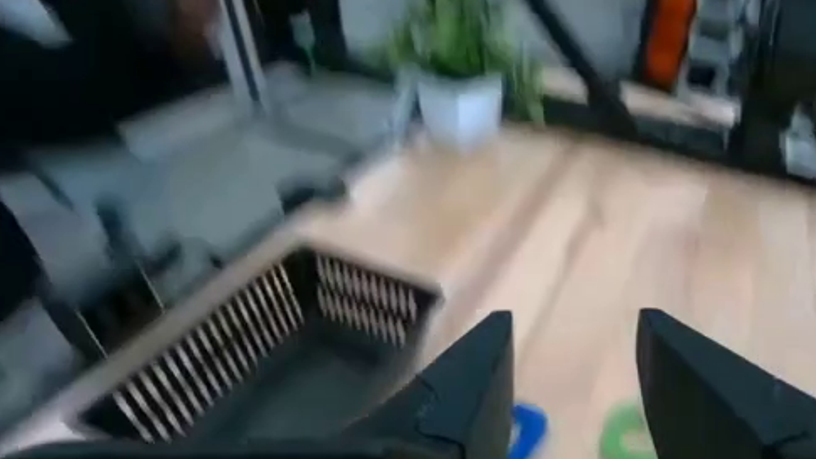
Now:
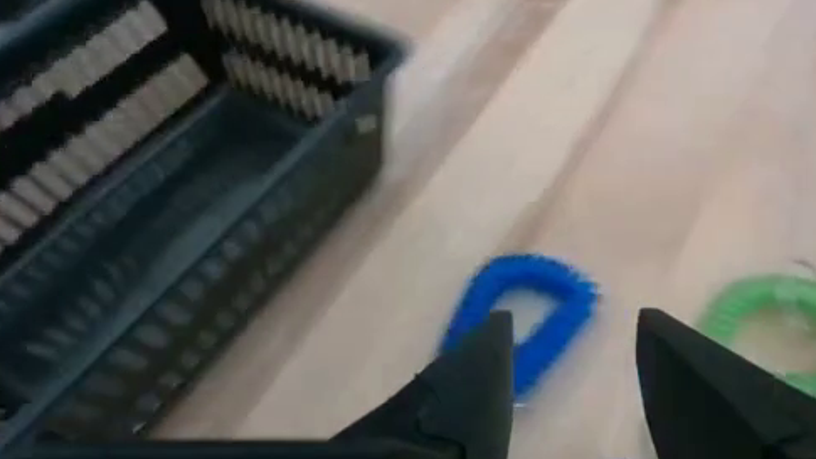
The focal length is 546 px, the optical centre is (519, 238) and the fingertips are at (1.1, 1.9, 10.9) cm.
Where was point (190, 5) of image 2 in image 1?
[309, 270]
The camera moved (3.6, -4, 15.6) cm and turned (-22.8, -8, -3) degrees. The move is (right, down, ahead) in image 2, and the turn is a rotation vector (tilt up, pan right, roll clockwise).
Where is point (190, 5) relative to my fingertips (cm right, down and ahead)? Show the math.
In image 1: (309, 270)
Lens distortion: small
Corrected for the turn = (309, 270) rotated by (22.8, 8, 3) degrees = (388, 39)
Disparity in x = 388 − 190 = 198 px
Pixels from centre = 388 − 519 = -131 px
Depth = (focal length × move right − pixels from centre × move ahead) / disparity = (546 × 3.6 − (-131) × 15.6) / 198 = (1965.6 − (-2043.6)) / 198 = 4009.2 / 198 = 20.2 cm
Right of the camera ≈ -12.3 cm
Down from the camera ≈ -8.8 cm
From the fingertips = (right, down, depth) − fingertips = (-12.3, -8.8, 20.2) − (1.1, 1.9, 10.9) = (-13.4, -10.7, 9.3) cm
Would the fingertips close on that exact spot? no
